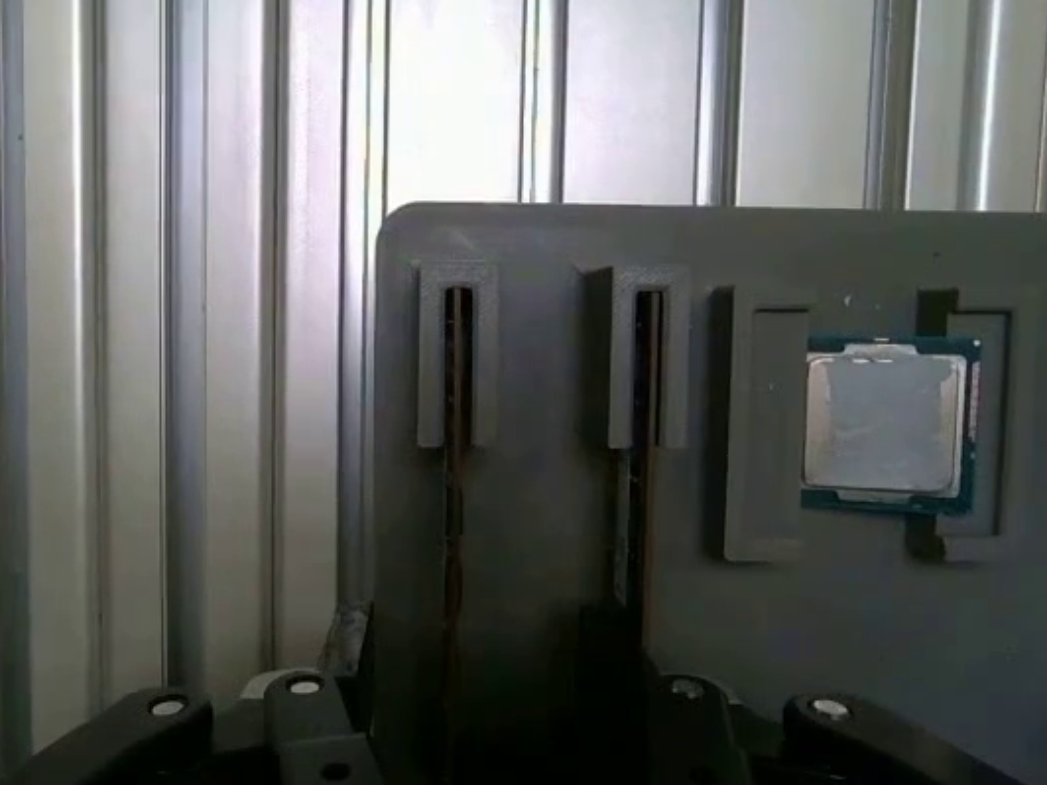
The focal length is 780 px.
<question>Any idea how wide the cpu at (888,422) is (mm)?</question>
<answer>Best guess: 34 millimetres.</answer>
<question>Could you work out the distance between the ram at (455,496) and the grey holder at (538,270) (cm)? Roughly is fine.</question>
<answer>Roughly 5 centimetres.</answer>
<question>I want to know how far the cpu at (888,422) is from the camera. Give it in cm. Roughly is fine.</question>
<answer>16 centimetres, roughly.</answer>
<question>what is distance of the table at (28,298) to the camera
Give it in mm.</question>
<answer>172 millimetres or so.</answer>
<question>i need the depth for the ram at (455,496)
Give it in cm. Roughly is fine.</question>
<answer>17 centimetres, roughly.</answer>
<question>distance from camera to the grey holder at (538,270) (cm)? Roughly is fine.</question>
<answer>17 centimetres.</answer>
